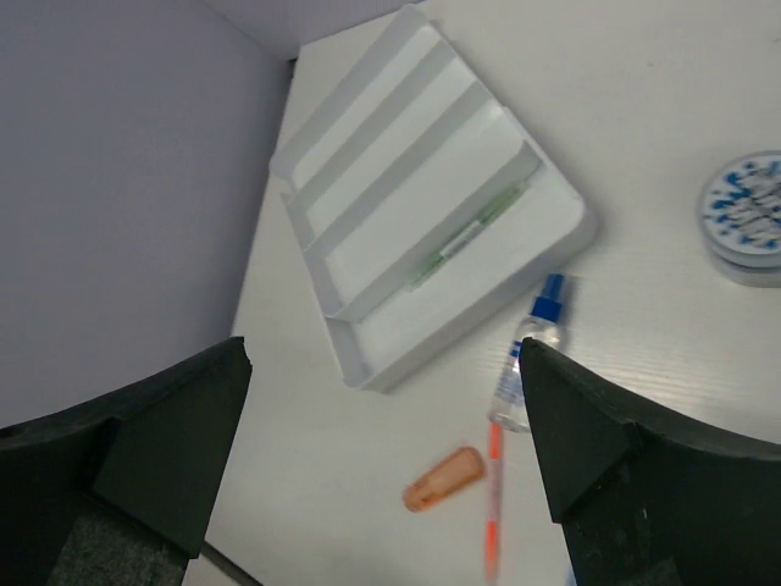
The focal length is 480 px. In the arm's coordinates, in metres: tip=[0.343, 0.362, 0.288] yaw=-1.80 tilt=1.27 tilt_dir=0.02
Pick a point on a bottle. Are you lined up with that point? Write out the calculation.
Bottle: at (541, 326)
Going straight down, the gripper lands at: (625, 405)
Offset right in the image ≈ -0.047 m
Offset up in the image ≈ 0.061 m
Image right, in the arm's axes = (cos(yaw), sin(yaw)) = (cos(-1.80), sin(-1.80)) = (-0.227, -0.974)
Image up, in the arm's axes = (-sin(yaw), cos(yaw)) = (0.974, -0.227)
Move = offset right · image right + offset up · image up = -0.047 · (-0.227, -0.974) + 0.061 · (0.974, -0.227) = (0.070, 0.032) m
New position = tip + move = (0.343, 0.362) + (0.070, 0.032) = (0.413, 0.394) m
Length of the move = √(0.070² + 0.032²) = 0.077 m
Lined up (within 0.02 m)? 0.077 ≥ 0.02, so no
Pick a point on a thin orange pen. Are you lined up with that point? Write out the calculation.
Thin orange pen: at (494, 438)
Going straight down, the gripper lands at: (625, 405)
Offset right in the image ≈ -0.104 m
Offset up in the image ≈ -0.022 m
Image right, in the arm's axes = (cos(yaw), sin(yaw)) = (cos(-1.80), sin(-1.80)) = (-0.227, -0.974)
Image up, in the arm's axes = (-sin(yaw), cos(yaw)) = (0.974, -0.227)
Move = offset right · image right + offset up · image up = -0.104 · (-0.227, -0.974) + (-0.022) · (0.974, -0.227) = (0.002, 0.106) m
New position = tip + move = (0.343, 0.362) + (0.002, 0.106) = (0.345, 0.468) m
Length of the move = √(0.002² + 0.106²) = 0.106 m
Lined up (within 0.02 m)? 0.106 ≥ 0.02, so no
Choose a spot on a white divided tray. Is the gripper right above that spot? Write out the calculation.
White divided tray: at (410, 147)
Going straight down, the gripper lands at: (625, 405)
Offset right in the image ≈ -0.161 m
Offset up in the image ≈ 0.263 m
Image right, in the arm's axes = (cos(yaw), sin(yaw)) = (cos(-1.80), sin(-1.80)) = (-0.227, -0.974)
Image up, in the arm's axes = (-sin(yaw), cos(yaw)) = (0.974, -0.227)
Move = offset right · image right + offset up · image up = -0.161 · (-0.227, -0.974) + 0.263 · (0.974, -0.227) = (0.293, 0.097) m
New position = tip + move = (0.343, 0.362) + (0.293, 0.097) = (0.636, 0.459) m
Length of the move = √(0.293² + 0.097²) = 0.309 m
Lined up (within 0.02 m)? 0.309 ≥ 0.02, so no
